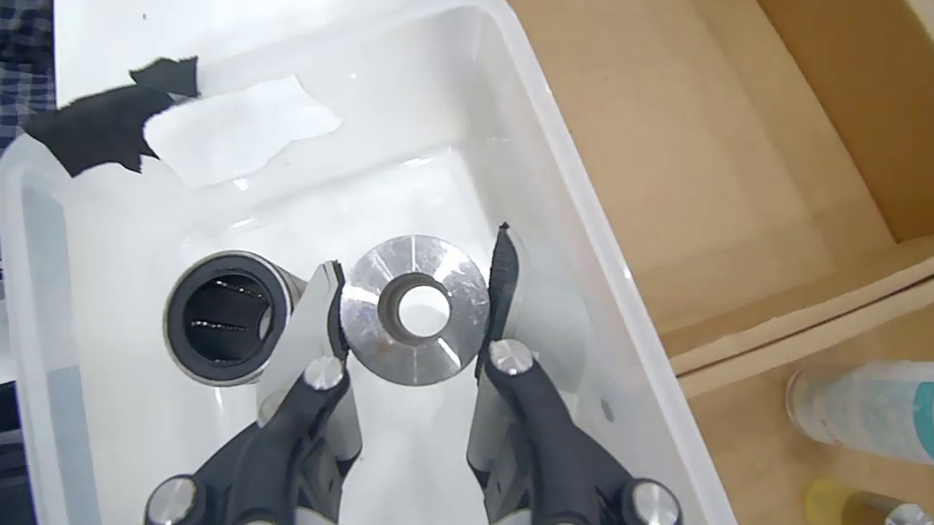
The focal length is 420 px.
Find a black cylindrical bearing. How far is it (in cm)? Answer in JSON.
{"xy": [221, 318], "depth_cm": 18.2}
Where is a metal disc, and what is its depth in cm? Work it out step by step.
Location: (415, 365)
Endpoints: (414, 236), (414, 386)
Apparent size = 386 - 236 = 150 px
Physical size ≈ 3.9 cm
Depth = focal length * physical size / apparent size = 420 * 3.9 / 150 = 10.9 cm
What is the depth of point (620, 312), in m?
0.123
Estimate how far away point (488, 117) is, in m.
0.187
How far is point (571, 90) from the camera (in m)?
0.240
